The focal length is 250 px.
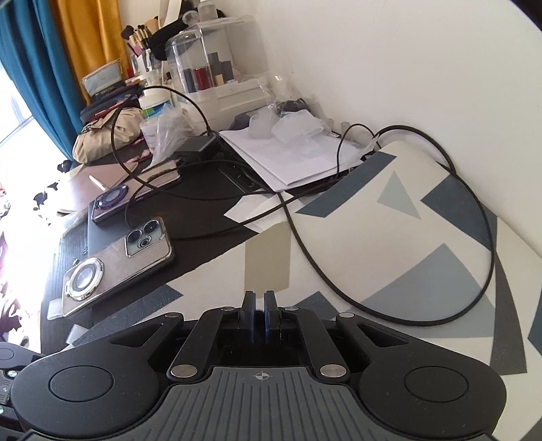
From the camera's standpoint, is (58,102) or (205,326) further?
(58,102)

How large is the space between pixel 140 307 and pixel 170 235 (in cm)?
12.4

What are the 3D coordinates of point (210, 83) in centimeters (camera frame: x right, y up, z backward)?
(-11.0, 36.4, -53.0)

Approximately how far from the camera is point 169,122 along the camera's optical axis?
0.540 m

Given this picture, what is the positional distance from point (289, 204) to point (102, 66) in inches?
40.03

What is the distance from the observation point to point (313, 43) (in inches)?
16.01

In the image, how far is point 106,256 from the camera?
12.90 inches

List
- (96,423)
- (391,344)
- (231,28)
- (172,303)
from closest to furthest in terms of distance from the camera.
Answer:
(96,423)
(391,344)
(172,303)
(231,28)

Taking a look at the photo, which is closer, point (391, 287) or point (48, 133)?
point (391, 287)

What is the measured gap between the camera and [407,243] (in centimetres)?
25.4

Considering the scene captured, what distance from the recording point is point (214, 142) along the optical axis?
1.602 ft

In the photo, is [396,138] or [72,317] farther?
[396,138]

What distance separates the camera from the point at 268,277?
26.7 centimetres

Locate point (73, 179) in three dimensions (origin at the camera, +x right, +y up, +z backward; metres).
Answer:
(-0.580, 0.177, -0.641)

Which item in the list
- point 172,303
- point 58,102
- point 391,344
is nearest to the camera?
point 391,344

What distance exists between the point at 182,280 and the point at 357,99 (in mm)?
439

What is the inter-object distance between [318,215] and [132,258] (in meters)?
0.251

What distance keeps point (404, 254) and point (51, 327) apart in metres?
0.477

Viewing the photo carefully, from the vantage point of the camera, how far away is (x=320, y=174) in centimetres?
37.6

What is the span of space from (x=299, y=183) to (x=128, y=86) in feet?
2.468

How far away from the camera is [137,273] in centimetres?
29.5

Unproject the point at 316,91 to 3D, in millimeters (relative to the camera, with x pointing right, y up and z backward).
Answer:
(134, 320, -490)

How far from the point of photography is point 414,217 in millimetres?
274
